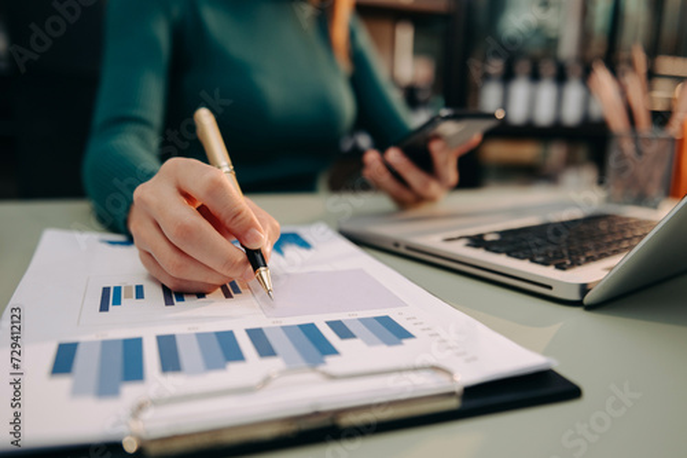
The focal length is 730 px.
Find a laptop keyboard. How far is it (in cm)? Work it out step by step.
Pixel: (565, 240)
Opposite edges: (444, 240), (656, 223)
Apparent size = √((656 - 444)² + (240 - 223)²) = 213 px
Physical size ≈ 17.3 cm
Distance = focal length × physical size / apparent size = 730 × 17.3 / 213 = 59.3 cm
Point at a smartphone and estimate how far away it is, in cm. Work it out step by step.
Pixel: (445, 131)
Opposite edges: (388, 164), (500, 109)
Apparent size = √((500 - 388)² + (164 - 109)²) = 125 px
Physical size ≈ 12.2 cm
Distance = focal length × physical size / apparent size = 730 × 12.2 / 125 = 71.2 cm
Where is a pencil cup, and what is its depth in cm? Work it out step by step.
Pixel: (639, 168)
Opposite edges: (625, 202), (653, 132)
Apparent size = √((653 - 625)² + (202 - 132)²) = 75 px
Physical size ≈ 8.4 cm
Distance = focal length × physical size / apparent size = 730 × 8.4 / 75 = 81.8 cm
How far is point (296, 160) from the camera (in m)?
0.977
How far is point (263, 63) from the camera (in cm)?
91.4
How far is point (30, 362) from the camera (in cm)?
39.3
